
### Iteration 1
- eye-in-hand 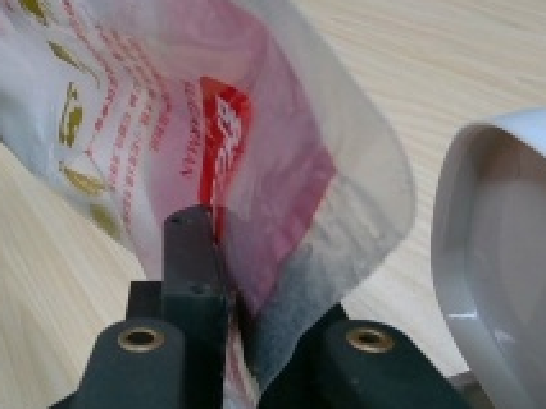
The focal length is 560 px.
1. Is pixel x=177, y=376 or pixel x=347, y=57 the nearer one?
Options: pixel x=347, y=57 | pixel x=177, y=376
pixel x=177, y=376

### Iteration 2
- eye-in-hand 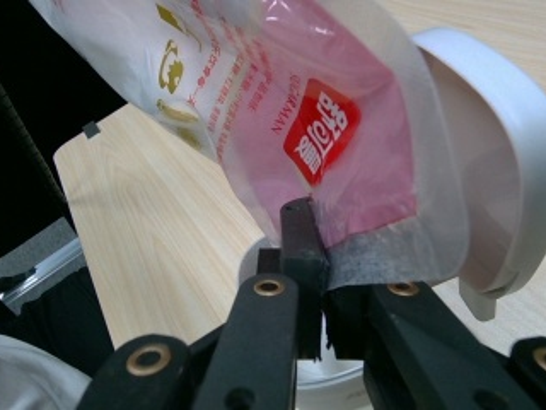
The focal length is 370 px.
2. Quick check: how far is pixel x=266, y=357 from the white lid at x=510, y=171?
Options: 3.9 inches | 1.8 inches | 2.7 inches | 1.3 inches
2.7 inches
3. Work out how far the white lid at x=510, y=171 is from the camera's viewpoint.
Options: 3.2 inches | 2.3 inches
3.2 inches
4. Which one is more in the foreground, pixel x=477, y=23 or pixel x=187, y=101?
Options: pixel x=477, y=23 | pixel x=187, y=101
pixel x=187, y=101

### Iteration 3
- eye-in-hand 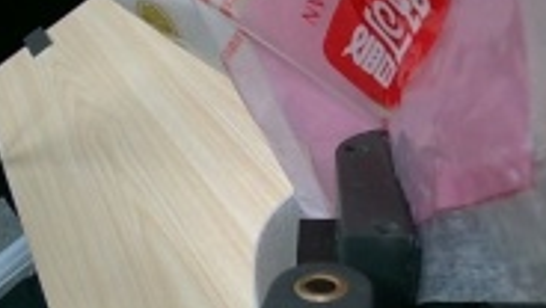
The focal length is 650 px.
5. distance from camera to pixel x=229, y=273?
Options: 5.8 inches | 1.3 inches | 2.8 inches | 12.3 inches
12.3 inches
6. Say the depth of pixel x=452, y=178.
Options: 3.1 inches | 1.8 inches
3.1 inches
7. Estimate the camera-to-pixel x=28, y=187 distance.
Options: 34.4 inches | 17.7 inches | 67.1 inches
17.7 inches

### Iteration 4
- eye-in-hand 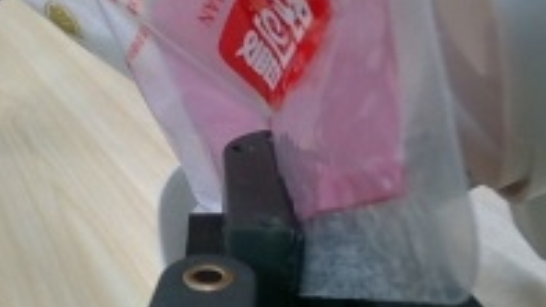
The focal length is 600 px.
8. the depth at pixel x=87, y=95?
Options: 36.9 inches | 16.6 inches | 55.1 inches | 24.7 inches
16.6 inches
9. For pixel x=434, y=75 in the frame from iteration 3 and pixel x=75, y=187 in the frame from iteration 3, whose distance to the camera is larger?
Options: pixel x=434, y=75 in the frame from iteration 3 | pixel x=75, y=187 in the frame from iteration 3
pixel x=75, y=187 in the frame from iteration 3
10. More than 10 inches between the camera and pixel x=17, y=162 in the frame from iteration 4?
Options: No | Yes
Yes
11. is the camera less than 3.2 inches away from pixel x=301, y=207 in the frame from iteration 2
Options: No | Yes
No
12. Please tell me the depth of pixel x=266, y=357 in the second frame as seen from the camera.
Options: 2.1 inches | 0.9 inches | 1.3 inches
2.1 inches
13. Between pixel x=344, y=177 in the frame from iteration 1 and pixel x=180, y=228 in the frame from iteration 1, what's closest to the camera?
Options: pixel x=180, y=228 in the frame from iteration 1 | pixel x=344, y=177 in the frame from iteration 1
pixel x=344, y=177 in the frame from iteration 1
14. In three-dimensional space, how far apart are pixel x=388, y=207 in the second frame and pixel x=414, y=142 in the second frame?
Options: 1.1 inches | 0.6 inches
0.6 inches
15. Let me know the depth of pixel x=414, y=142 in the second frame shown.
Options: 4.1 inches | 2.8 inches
2.8 inches
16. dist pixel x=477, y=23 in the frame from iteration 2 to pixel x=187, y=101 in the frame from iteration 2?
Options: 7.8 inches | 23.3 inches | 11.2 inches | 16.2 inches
16.2 inches
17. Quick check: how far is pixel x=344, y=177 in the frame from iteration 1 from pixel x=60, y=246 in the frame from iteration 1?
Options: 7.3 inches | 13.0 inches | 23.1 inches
13.0 inches
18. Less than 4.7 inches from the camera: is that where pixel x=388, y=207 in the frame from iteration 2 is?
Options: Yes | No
Yes
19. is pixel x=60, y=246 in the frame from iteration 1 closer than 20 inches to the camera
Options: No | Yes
Yes
